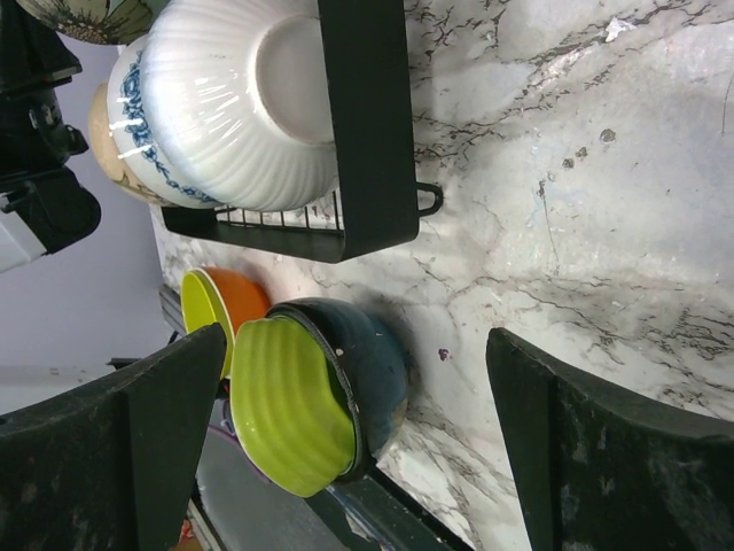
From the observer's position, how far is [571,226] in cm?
19.6

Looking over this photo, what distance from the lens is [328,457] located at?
254 millimetres

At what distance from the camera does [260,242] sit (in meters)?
0.30

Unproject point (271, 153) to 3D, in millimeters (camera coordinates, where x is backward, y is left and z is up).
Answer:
(-199, 44, 56)

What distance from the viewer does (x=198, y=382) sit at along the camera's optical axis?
0.421ft

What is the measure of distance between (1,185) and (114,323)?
1.465 feet

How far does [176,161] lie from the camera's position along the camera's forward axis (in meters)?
0.21

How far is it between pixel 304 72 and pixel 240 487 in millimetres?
745

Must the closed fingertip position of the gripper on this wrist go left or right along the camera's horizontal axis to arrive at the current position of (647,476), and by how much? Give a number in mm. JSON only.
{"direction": "right", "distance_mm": 45}

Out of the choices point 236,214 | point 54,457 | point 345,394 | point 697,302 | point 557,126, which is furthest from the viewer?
point 236,214

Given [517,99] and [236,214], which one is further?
[236,214]

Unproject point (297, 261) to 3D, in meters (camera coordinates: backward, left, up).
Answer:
(-0.397, 0.064, 0.015)

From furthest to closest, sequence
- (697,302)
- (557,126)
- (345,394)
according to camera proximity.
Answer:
(345,394)
(557,126)
(697,302)

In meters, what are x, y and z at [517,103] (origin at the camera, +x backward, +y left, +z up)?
(-0.201, -0.066, 0.079)

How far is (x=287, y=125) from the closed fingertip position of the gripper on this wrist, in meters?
0.10

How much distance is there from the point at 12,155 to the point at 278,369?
1.182 ft

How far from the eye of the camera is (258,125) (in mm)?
190

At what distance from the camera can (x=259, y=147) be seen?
196 millimetres

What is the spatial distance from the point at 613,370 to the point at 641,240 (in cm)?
6.0

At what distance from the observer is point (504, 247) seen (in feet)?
0.74

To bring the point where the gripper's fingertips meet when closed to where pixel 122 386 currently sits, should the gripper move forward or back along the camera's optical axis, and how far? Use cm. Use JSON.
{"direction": "back", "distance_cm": 5.4}

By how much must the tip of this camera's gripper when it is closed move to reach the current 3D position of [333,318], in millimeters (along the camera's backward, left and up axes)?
(-121, 17, -4)

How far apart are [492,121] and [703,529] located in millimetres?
190

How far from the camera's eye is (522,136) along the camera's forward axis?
203mm

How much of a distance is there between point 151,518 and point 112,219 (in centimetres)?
78.3

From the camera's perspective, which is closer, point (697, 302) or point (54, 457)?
point (54, 457)
